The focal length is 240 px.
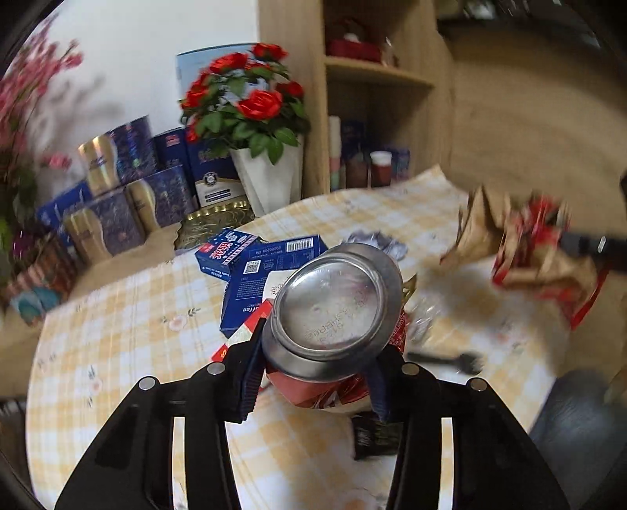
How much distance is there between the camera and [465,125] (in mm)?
602

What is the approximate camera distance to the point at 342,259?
0.342 ft

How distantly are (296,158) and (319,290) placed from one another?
47.8 cm

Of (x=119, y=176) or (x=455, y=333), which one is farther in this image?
(x=119, y=176)

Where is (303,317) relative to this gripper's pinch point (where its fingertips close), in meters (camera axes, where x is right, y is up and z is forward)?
(-0.003, 0.013, -0.037)

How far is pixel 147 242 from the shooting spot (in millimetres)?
546

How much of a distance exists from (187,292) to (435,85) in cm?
84.9

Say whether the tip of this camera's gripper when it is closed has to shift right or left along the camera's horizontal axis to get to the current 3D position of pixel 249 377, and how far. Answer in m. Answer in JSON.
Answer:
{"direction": "left", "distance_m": 0.022}

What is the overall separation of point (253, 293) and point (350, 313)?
203 mm

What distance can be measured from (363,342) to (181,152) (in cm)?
70.4

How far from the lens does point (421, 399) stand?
60mm

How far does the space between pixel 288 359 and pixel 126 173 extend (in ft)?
2.159

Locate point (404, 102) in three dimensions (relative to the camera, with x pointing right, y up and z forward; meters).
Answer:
(0.320, 0.550, 0.662)

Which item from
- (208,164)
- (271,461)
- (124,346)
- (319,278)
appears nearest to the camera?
(319,278)

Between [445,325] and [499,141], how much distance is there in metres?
0.669

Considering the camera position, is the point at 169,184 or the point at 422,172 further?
the point at 422,172

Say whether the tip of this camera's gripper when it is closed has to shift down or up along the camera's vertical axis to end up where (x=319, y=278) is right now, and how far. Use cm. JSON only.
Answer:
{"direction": "up", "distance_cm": 2.7}

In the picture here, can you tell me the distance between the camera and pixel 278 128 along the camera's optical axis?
399 mm

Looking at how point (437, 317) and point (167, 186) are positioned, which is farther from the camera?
point (167, 186)

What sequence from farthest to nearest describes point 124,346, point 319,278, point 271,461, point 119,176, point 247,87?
point 119,176, point 247,87, point 124,346, point 271,461, point 319,278

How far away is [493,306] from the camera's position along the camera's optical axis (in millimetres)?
279

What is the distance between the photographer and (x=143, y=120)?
1.356 ft

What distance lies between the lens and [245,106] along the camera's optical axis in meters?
0.343

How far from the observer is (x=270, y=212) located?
0.531 metres

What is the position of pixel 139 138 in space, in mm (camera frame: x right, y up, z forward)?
(-431, 307, 431)

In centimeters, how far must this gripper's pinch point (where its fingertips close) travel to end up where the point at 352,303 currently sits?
4.6

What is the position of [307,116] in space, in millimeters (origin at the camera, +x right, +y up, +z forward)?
(-11, 332, 486)
